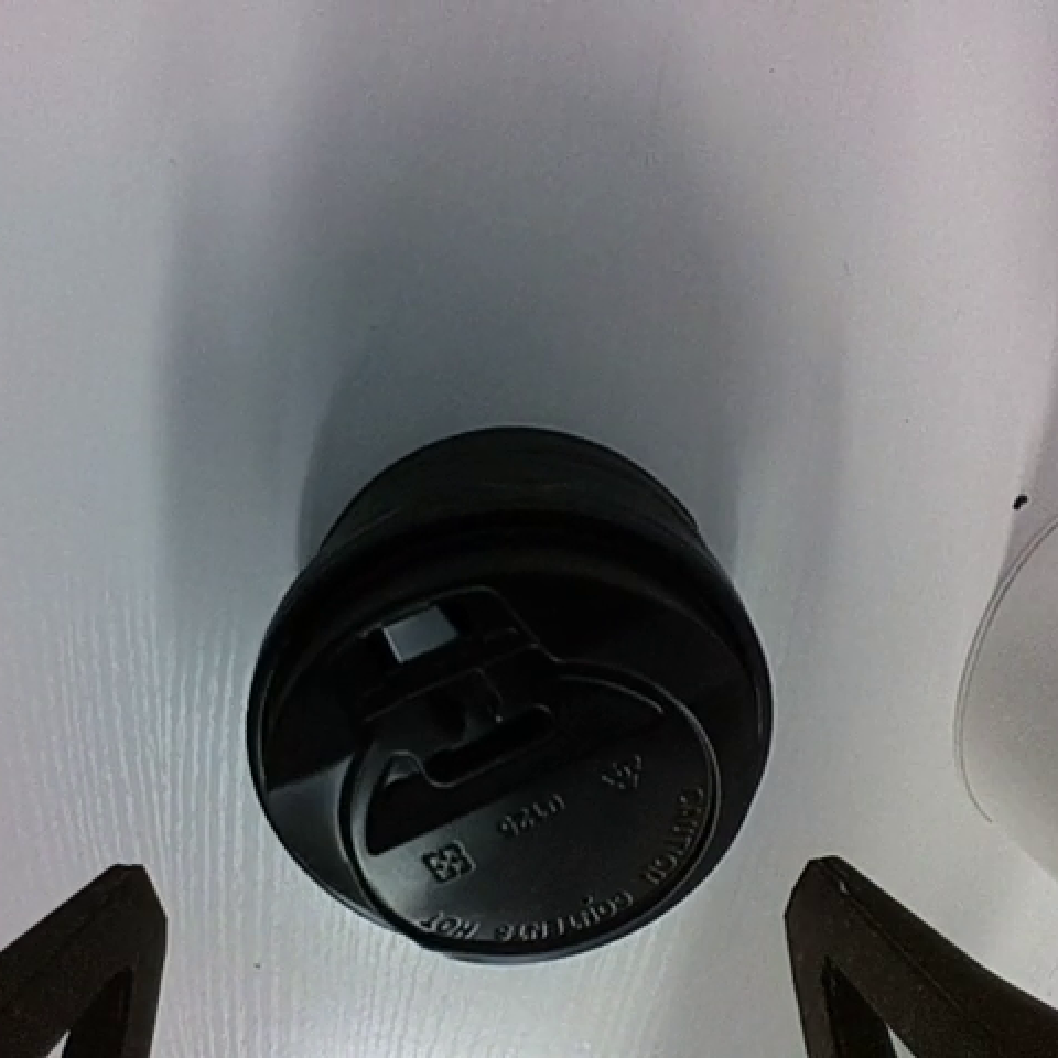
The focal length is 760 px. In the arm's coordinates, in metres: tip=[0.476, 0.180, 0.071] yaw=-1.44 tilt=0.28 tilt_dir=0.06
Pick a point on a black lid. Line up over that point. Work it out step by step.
Black lid: at (512, 688)
Going straight down, the gripper lands at: (472, 845)
Error right in the image ≈ 0.006 m
Error up in the image ≈ 0.027 m
Image right, in the arm's axes = (cos(yaw), sin(yaw)) = (cos(-1.44), sin(-1.44)) = (0.130, -0.991)
Image up, in the arm's axes = (-sin(yaw), cos(yaw)) = (0.991, 0.130)
Move = error right × image right + error up × image up = 0.006 × (0.130, -0.991) + 0.027 × (0.991, 0.130) = (0.028, -0.002) m
New position = tip + move = (0.476, 0.180) + (0.028, -0.002) = (0.504, 0.178) m
Distance to move = √(0.028² + (-0.002)²) = 0.028 m
Already lined up (within 0.02 m)? 0.028 ≥ 0.02, so no
